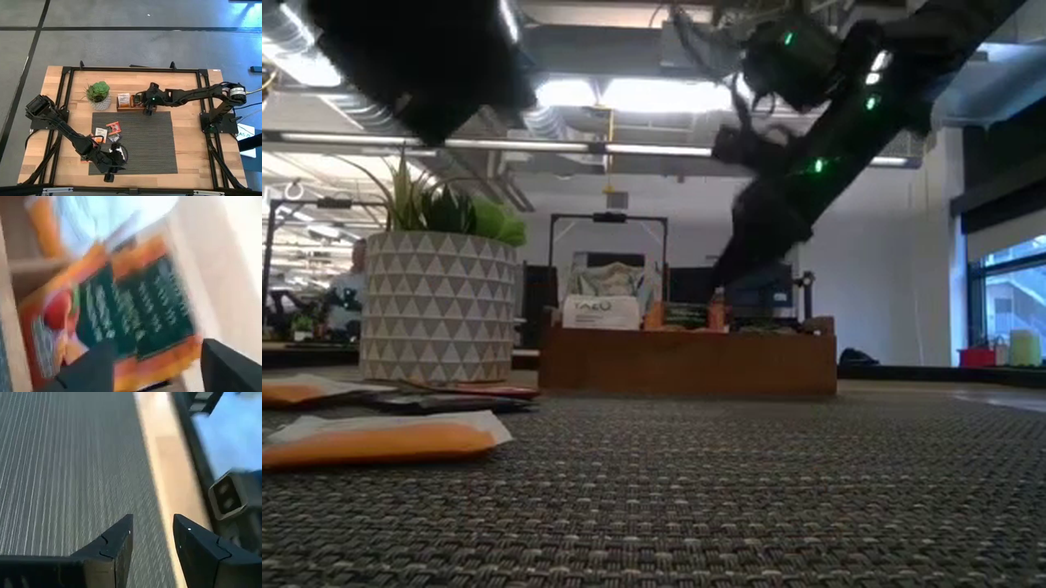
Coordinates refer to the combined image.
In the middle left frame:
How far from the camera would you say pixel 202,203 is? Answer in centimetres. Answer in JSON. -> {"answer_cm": 27.3}
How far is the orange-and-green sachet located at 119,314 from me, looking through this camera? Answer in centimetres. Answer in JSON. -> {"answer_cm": 14.3}
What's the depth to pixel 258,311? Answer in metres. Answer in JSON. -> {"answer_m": 0.243}
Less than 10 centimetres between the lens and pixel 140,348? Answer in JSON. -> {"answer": false}
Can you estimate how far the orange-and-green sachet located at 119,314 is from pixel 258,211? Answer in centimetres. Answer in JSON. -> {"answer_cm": 20.9}
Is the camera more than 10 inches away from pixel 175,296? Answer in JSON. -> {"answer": false}
